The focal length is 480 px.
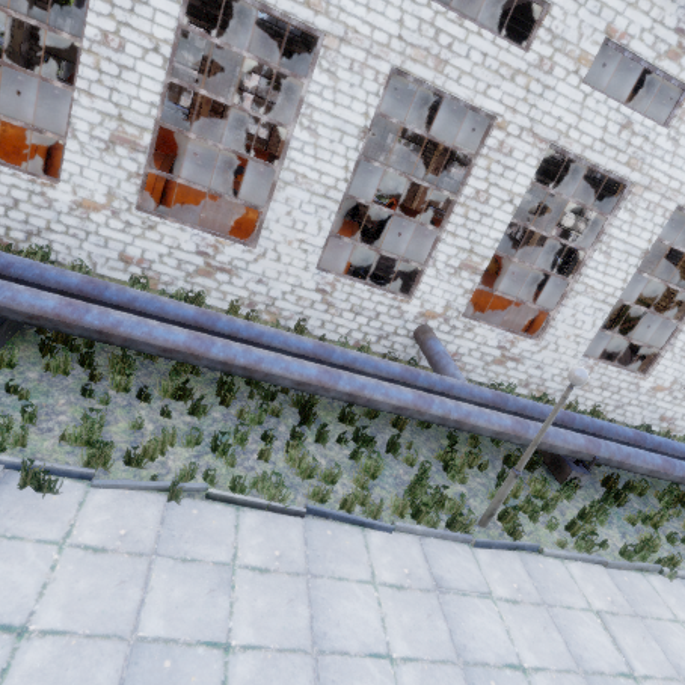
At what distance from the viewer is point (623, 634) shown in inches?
308

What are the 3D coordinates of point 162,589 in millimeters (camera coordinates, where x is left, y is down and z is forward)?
(2065, 2828, 5780)

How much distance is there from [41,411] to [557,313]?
13.1 metres

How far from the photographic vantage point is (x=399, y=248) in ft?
88.7

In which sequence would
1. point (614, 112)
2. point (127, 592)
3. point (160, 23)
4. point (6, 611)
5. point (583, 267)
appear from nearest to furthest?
point (6, 611) → point (127, 592) → point (160, 23) → point (614, 112) → point (583, 267)

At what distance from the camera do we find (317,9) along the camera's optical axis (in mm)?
9925

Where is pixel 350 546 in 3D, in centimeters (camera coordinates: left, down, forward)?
(-14, 304, 737)

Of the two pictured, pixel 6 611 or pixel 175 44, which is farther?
pixel 175 44

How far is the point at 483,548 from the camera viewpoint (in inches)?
330

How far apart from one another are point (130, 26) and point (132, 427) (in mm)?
8054

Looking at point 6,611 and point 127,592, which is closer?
point 6,611

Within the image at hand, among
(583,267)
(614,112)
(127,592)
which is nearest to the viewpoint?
(127,592)

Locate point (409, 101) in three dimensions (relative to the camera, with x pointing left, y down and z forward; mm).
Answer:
(-3861, -13752, 26794)

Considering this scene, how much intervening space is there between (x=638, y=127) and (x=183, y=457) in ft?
43.3

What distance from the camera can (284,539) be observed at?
23.1 ft

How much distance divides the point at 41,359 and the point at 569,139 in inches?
499

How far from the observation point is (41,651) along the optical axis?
487 centimetres

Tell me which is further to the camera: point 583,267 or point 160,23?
point 583,267

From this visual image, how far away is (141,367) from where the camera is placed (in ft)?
30.6

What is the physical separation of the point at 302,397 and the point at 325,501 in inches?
100

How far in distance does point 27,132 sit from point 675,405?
861 inches

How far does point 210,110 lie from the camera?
1050 inches

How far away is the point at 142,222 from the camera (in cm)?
1153
